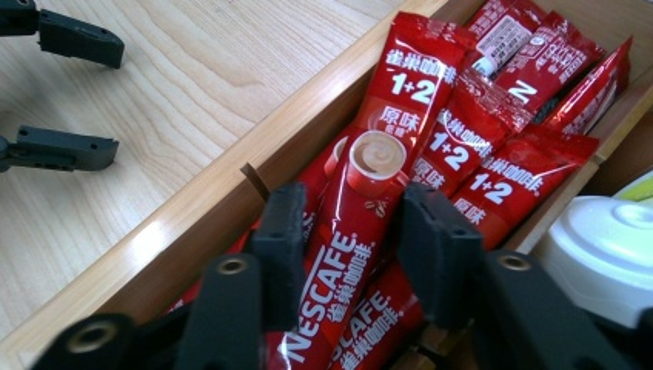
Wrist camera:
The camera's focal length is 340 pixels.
Seen from the camera, the spot at column 273, row 173 lies at a depth of 10.7 centimeters.
Seen from the camera, the spot at column 319, row 242 lies at a depth of 9.6 centimeters.
Seen from the camera, the white lidded cup @ column 609, row 245 lies at a depth of 8.5 centimeters.
Seen from the camera, the spot at column 442, row 73 lies at a depth of 10.3 centimeters.
Seen from the camera, the spot at column 125, row 76 lies at a depth of 21.3 centimeters.
Seen from the camera, the spot at column 68, row 321 lies at a depth of 8.7 centimeters.
The spot at column 105, row 198 lies at roughly 18.1 centimeters from the camera.
From the look of it, the spot at column 367, row 302 is 10.1 centimeters from the camera.
